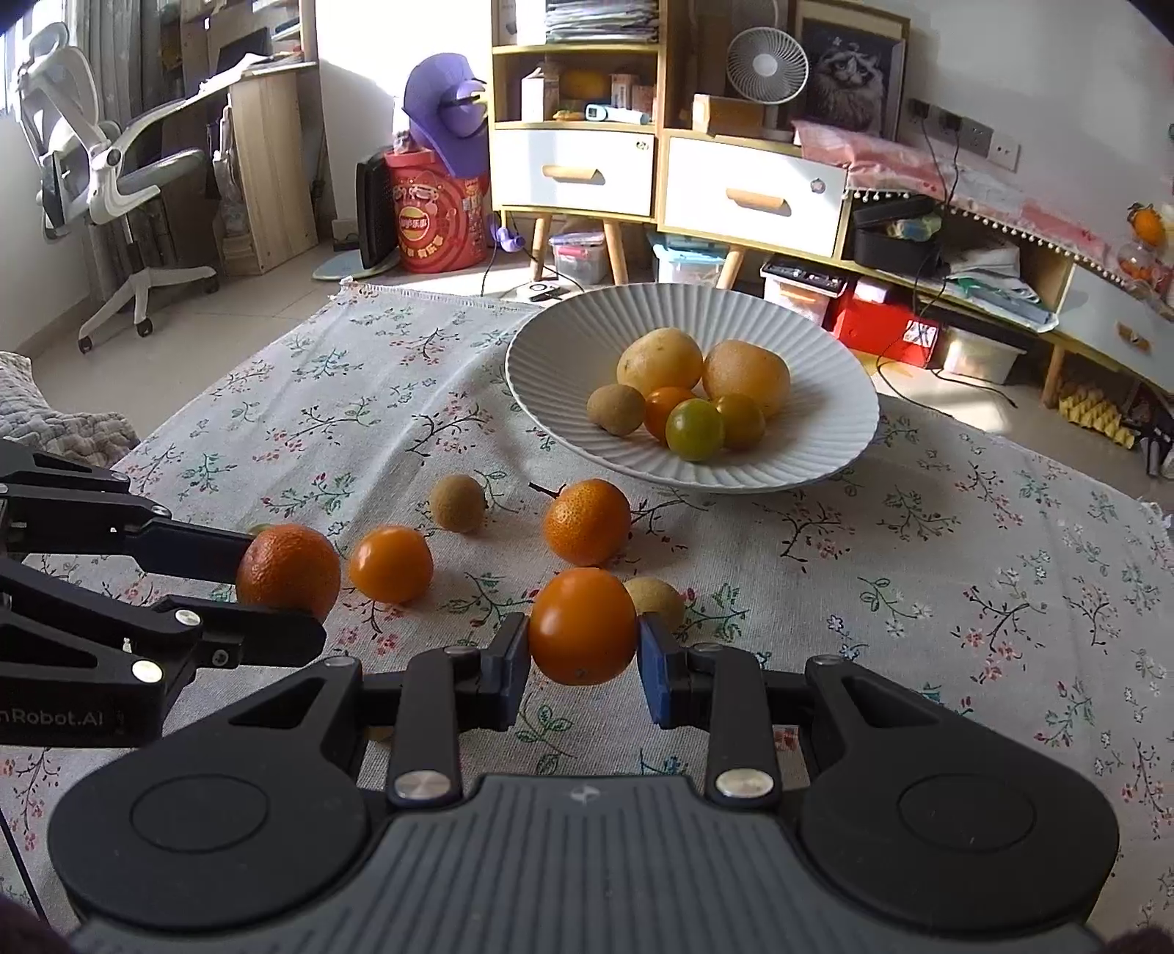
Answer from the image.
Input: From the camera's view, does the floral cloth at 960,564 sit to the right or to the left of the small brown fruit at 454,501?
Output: right
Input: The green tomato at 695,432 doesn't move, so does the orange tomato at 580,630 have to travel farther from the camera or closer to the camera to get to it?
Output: farther
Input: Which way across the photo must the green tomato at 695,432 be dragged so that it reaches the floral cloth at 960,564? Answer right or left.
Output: right
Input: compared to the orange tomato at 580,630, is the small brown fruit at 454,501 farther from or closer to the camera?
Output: farther
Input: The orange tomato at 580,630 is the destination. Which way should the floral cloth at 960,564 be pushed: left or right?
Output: left
